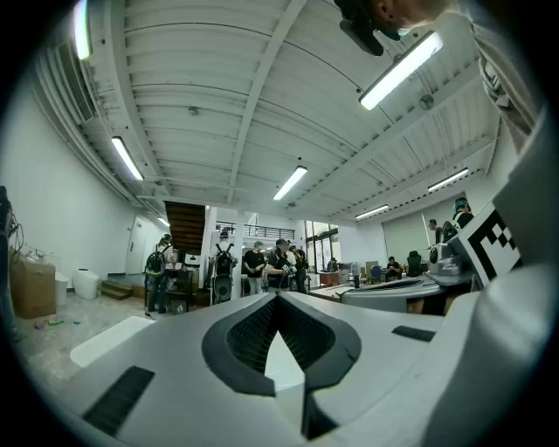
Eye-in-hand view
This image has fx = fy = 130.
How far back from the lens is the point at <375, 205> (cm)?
387.3 centimetres
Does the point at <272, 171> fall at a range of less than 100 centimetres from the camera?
no
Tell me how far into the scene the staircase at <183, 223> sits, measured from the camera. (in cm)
384.5 centimetres
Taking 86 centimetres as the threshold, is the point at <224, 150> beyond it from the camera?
yes
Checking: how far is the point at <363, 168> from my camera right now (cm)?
235.6 centimetres
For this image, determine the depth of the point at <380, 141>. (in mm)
1570 millimetres
